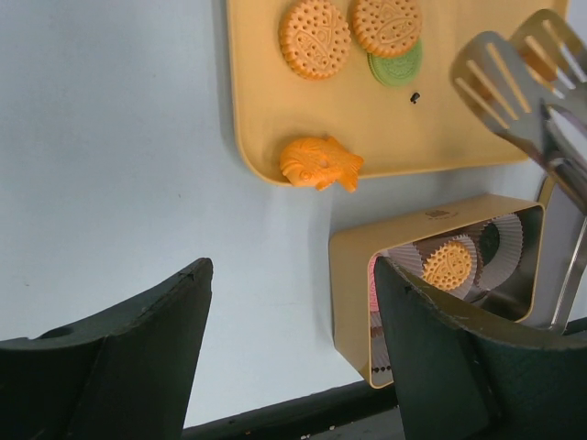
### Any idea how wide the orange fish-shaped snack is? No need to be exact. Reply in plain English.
Measured across, the orange fish-shaped snack comes to 3 centimetres.

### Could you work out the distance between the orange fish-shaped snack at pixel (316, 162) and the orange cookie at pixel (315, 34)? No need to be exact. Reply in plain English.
A string stretched from the orange fish-shaped snack at pixel (316, 162) to the orange cookie at pixel (315, 34) would measure 8 centimetres.

